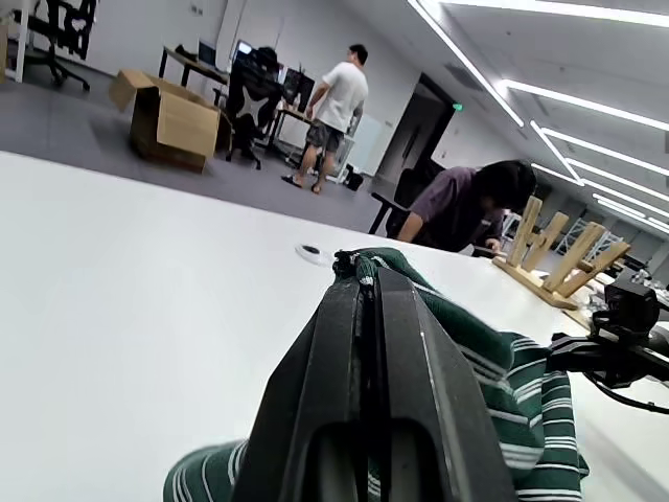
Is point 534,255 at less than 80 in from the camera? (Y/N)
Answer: Y
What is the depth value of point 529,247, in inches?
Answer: 41.2 in
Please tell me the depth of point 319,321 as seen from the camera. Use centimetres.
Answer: 7.1 cm
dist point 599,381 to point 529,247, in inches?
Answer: 32.0 in
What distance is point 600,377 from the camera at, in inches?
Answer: 12.8 in
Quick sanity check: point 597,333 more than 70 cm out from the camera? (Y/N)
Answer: N
